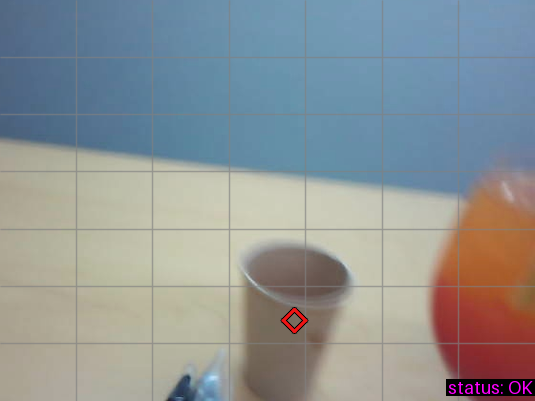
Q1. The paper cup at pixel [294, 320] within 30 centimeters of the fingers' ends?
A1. Yes.

